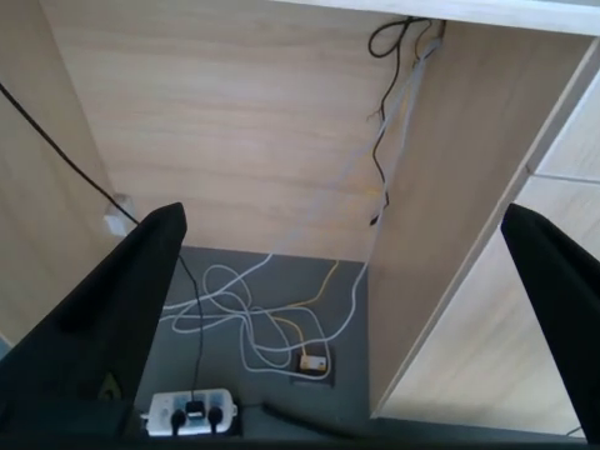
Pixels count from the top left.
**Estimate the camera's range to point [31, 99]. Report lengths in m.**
0.773 m

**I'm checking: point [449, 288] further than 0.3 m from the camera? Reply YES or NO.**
YES

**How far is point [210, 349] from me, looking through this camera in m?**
1.091 m

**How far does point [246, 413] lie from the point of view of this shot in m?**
0.999 m

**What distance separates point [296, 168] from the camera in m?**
1.015 m

